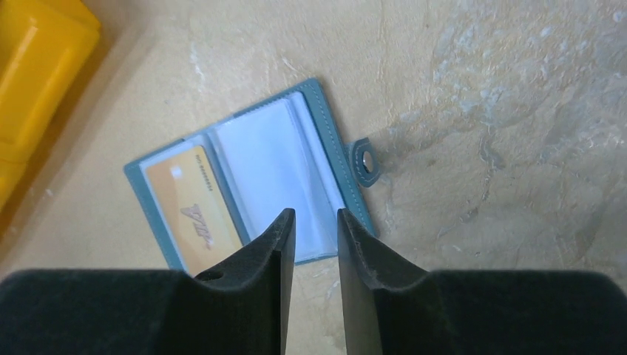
| L/R of the orange three-compartment plastic bin at pixel (49, 27) w.r.t. gripper | Left. |
| left or right the gold card at pixel (185, 188) | Left. |
| depth of the orange three-compartment plastic bin at pixel (49, 27) | 6.9 in. |
